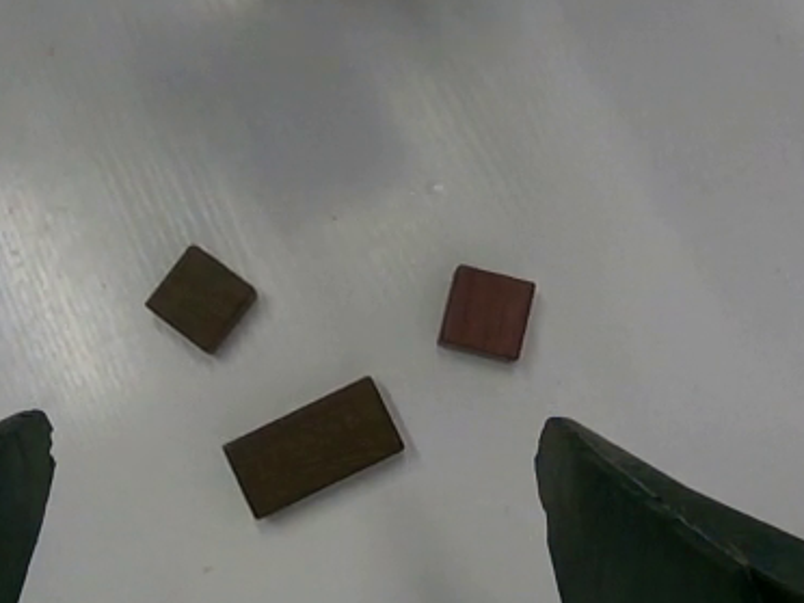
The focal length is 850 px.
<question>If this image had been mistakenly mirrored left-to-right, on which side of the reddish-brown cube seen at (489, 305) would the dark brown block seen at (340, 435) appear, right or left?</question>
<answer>Right</answer>
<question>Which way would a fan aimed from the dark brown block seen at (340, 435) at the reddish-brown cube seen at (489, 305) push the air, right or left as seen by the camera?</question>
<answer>Right</answer>
